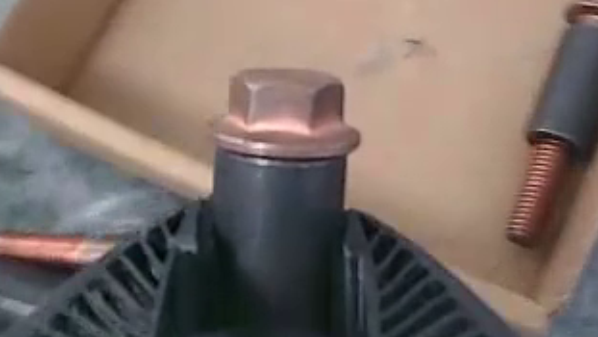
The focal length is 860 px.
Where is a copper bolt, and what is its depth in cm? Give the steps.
Pixel: (283, 112)
Edges: (229, 113), (343, 113)
Apparent span = 343 − 229 = 114 px
Actual span ≈ 1.5 cm
Depth = focal length × actual span ÷ apparent span = 860 × 1.5 ÷ 114 = 11.3 cm
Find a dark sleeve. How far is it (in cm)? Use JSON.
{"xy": [268, 295], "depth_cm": 11.5}
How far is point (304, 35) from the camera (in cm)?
25.9
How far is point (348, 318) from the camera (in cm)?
11.4
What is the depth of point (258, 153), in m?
0.111
